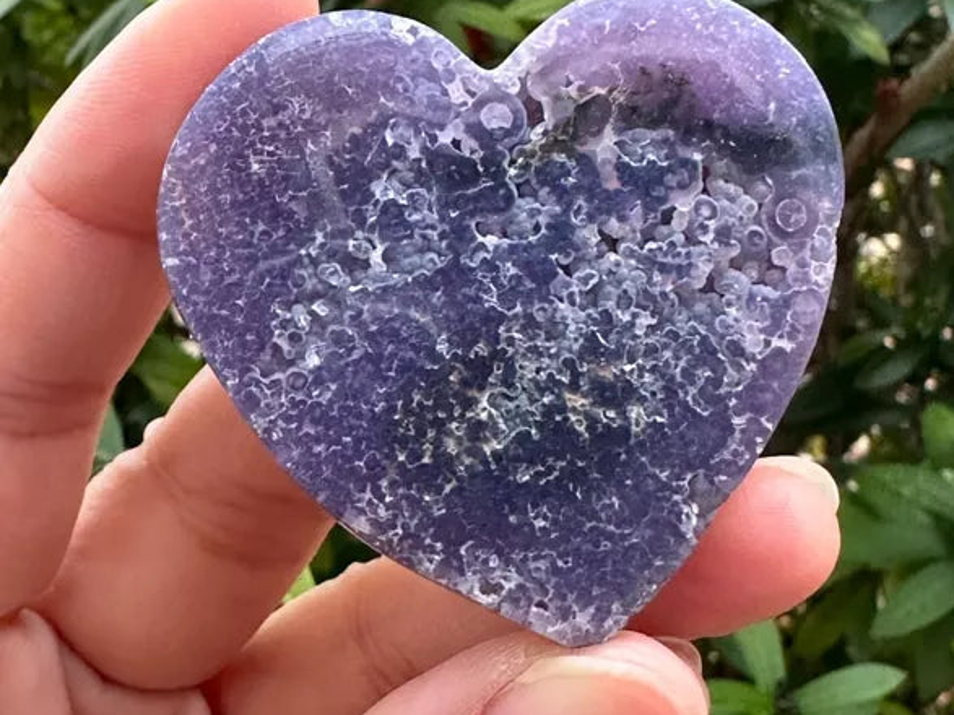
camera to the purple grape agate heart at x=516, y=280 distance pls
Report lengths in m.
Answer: 0.159 metres
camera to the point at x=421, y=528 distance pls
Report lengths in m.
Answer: 0.160 metres
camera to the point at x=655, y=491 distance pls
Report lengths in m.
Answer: 0.160 metres
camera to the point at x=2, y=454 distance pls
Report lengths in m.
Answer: 0.185 metres
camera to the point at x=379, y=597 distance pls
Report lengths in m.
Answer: 0.207 metres
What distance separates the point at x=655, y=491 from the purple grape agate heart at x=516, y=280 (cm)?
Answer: 2.0 centimetres
